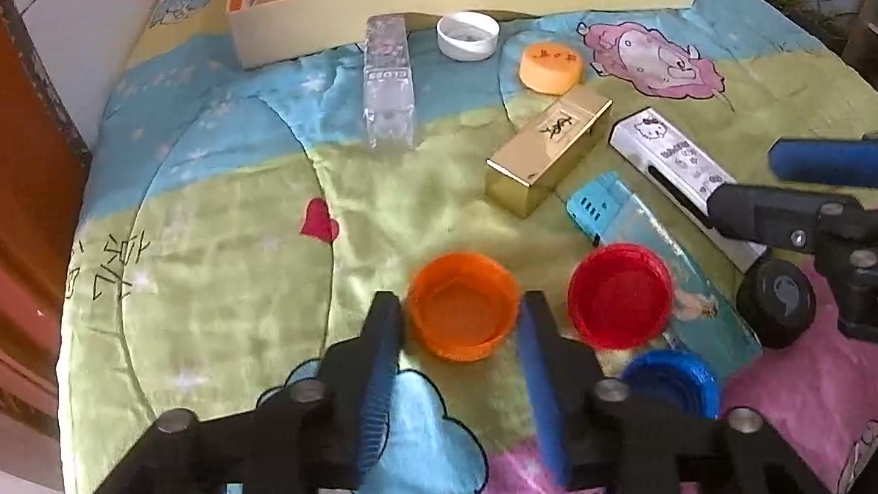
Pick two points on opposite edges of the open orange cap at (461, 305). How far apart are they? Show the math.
True span ≈ 3.1 cm
Edge pixels: (449, 362), (473, 252)
Span in pixels = sqrt((473 - 449)^2 + (362 - 252)^2) = 113 px
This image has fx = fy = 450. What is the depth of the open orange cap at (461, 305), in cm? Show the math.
Depth = focal length * true span / span in pixels = 450 * 3.1 / 113 = 12.3 cm
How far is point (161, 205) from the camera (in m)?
0.149
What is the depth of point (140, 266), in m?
0.130
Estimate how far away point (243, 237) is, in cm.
14.1
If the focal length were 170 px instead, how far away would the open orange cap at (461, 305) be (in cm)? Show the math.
Depth = focal length * true span / span in pixels = 170 * 3.1 / 113 = 4.7 cm
